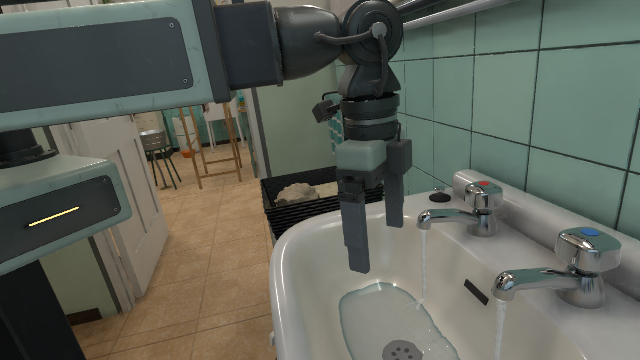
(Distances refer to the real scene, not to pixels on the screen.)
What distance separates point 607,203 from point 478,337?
254mm

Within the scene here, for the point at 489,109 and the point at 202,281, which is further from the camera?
the point at 202,281

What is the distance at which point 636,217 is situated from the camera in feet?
1.340

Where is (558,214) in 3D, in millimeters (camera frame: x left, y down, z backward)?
(-349, 50, -477)

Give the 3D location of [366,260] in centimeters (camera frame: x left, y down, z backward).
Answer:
(-5.5, 9.6, -38.7)

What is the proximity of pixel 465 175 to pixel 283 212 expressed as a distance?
0.485 meters

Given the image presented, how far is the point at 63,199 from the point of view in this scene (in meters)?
0.393

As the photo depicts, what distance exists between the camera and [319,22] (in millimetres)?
318

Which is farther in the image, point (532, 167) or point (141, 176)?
point (141, 176)

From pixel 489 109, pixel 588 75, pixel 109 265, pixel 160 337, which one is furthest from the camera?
pixel 109 265

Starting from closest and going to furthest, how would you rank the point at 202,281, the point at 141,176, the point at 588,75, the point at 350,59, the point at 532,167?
the point at 350,59
the point at 588,75
the point at 532,167
the point at 202,281
the point at 141,176

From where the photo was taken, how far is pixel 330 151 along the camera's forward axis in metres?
1.769

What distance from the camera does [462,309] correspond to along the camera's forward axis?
1.662 feet

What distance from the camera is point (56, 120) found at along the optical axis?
11.53 inches

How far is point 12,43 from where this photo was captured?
26.8 cm

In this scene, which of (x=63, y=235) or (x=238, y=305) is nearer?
(x=63, y=235)

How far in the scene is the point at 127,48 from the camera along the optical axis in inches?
11.17

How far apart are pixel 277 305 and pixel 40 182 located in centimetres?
32.1

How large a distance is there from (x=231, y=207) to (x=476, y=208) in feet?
9.053

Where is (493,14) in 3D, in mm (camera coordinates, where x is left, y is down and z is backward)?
(-306, -292, -574)

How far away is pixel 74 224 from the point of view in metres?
0.405

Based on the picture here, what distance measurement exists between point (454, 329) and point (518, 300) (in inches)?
4.90

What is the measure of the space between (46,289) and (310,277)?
472mm
